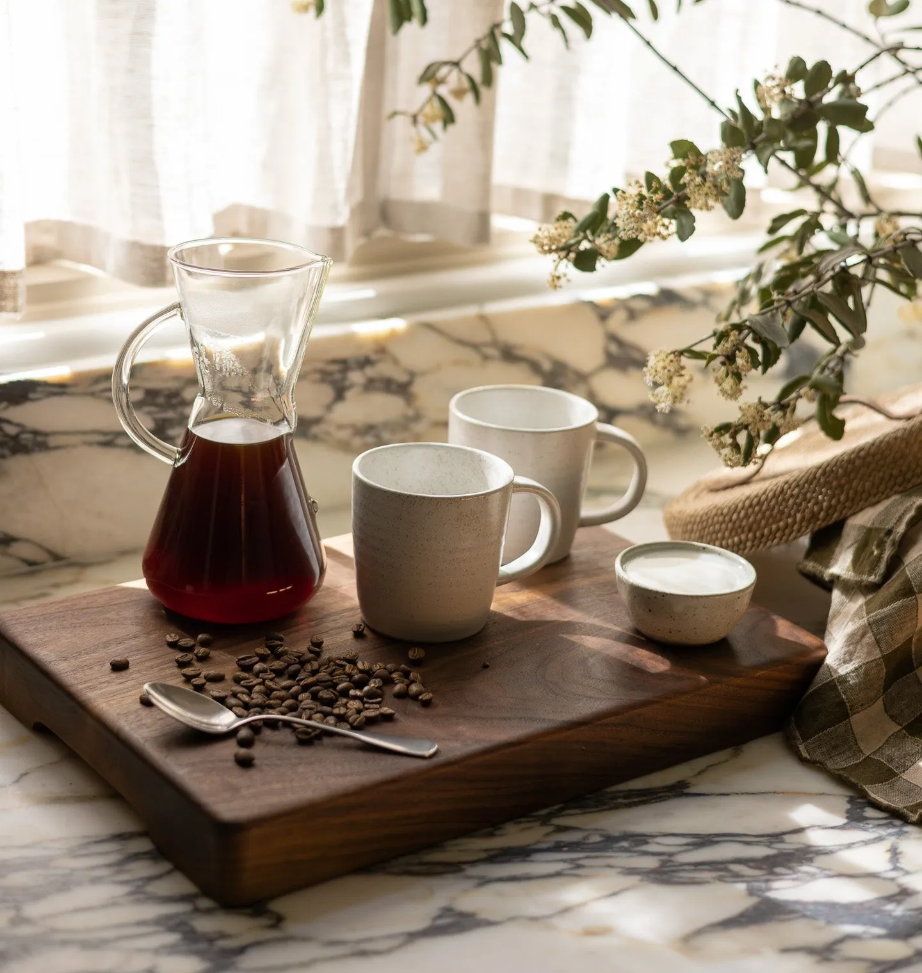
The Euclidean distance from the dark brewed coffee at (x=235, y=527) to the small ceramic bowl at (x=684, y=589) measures 9.7 in.
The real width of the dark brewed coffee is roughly 4.2 in.
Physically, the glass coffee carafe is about 7.9 in in length.
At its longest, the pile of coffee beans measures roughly 5.7 in.
